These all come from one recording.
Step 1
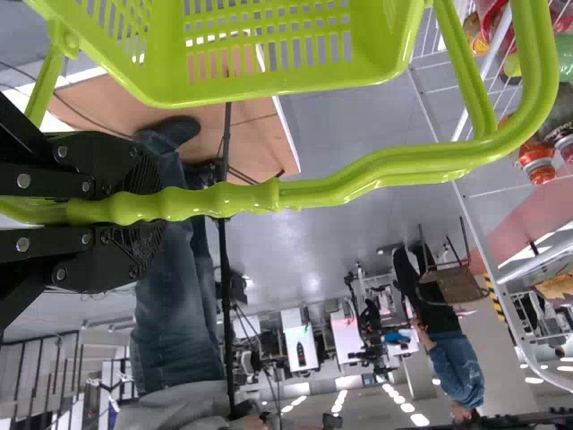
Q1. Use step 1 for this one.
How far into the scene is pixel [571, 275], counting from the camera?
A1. That's 495 mm.

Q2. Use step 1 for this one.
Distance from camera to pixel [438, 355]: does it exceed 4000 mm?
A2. no

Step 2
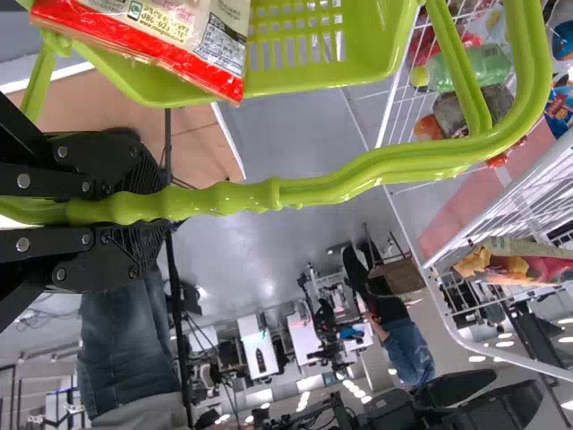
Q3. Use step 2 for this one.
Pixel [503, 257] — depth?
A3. Estimated at 575 mm.

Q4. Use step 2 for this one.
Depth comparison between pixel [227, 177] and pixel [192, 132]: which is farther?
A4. Pixel [227, 177], by depth.

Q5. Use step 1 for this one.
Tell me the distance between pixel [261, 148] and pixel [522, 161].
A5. About 1115 mm, straight-line.

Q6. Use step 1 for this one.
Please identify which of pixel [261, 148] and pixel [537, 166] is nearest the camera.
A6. Pixel [537, 166] is closer.

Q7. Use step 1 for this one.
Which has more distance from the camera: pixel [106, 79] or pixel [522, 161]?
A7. I think pixel [106, 79].

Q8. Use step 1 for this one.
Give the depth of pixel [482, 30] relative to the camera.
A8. Pixel [482, 30] sits about 659 mm away.

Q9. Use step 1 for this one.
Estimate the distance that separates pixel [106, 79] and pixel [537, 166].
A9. About 1195 mm.

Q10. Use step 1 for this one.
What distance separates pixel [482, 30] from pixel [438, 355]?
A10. It comes to 2888 mm.

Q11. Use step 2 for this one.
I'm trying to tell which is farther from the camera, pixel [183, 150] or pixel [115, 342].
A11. It would be pixel [183, 150].

